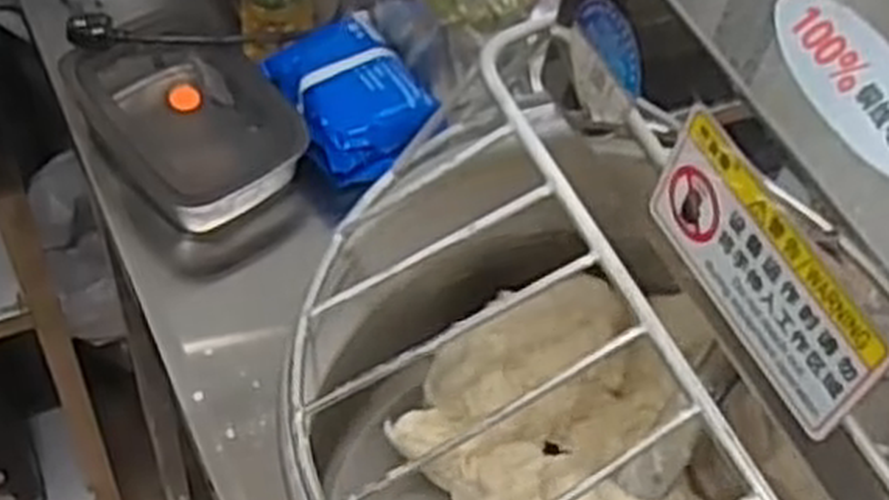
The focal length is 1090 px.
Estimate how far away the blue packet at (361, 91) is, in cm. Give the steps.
Endpoints: (289, 41), (392, 166)
Physical size: about 12.8 cm
Apparent size = sqrt((392 - 289)^2 + (166 - 41)^2) = 162 px
Distance from the camera = focal length * physical size / apparent size = 1090 * 12.8 / 162 = 86.1 cm
